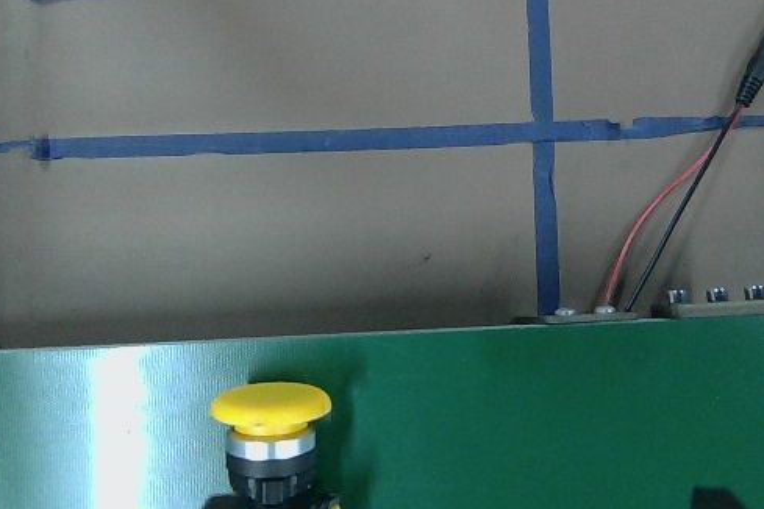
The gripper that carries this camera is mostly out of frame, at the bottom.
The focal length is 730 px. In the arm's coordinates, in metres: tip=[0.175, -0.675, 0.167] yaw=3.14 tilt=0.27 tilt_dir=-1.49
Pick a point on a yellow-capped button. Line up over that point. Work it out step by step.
Yellow-capped button: at (267, 409)
Spot straight below the gripper: (453, 453)
Gap right in the picture ≈ -0.061 m
Gap up in the picture ≈ 0.018 m
Picture right, in the arm's axes = (cos(yaw), sin(yaw)) = (cos(3.14), sin(3.14)) = (-1.000, 0.002)
Picture up, in the arm's axes = (-sin(yaw), cos(yaw)) = (-0.002, -1.000)
Move = gap right × picture right + gap up × picture up = -0.061 × (-1.000, 0.002) + 0.018 × (-0.002, -1.000) = (0.061, -0.018) m
New position = tip + move = (0.175, -0.675) + (0.061, -0.018) = (0.236, -0.693) m
Length of the move = √(0.061² + (-0.018)²) = 0.064 m
Lined up before moving (within 0.02 m)? 0.064 ≥ 0.02, so no
